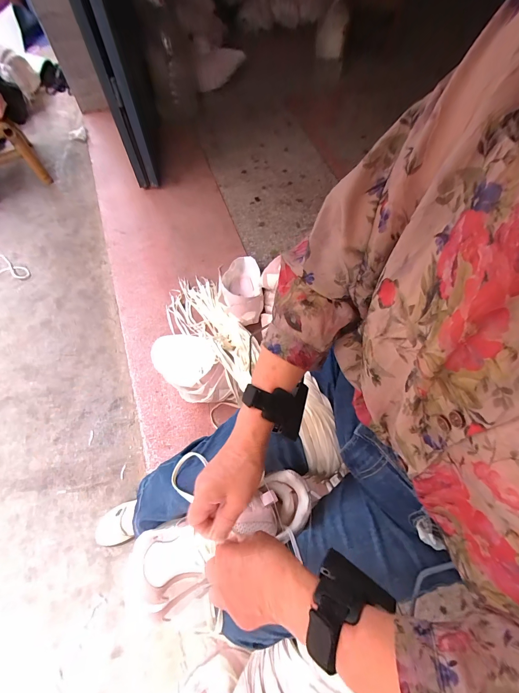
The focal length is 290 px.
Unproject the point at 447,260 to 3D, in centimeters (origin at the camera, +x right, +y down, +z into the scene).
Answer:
(11.2, -5.1, 17.3)

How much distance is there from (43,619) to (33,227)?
1.321 metres

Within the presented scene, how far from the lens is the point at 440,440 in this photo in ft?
0.717

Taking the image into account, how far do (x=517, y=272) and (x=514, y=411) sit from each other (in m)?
0.076

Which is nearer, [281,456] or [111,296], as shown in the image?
[281,456]

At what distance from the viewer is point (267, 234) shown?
1205mm

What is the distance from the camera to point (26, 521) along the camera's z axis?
78.0cm

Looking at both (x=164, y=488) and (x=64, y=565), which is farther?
(x=64, y=565)

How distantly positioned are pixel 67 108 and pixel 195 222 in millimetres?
1172

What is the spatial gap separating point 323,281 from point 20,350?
3.745 feet

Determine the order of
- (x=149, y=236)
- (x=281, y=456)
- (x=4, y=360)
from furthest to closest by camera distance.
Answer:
(x=149, y=236)
(x=4, y=360)
(x=281, y=456)

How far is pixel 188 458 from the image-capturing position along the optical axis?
1.404 feet

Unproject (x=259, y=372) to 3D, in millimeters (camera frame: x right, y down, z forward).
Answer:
(0, 29, 321)

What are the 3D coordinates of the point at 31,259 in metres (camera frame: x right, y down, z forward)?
(-0.898, -0.340, 1.139)

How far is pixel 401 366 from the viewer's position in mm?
223

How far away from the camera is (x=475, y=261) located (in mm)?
156

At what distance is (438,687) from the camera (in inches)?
7.00

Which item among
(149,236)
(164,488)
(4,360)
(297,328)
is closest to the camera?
(297,328)

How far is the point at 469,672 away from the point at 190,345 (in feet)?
2.552

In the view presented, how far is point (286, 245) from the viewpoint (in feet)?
3.826

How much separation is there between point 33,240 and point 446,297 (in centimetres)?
149.0

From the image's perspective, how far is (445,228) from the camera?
7.06 inches

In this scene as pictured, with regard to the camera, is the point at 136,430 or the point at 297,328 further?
the point at 136,430
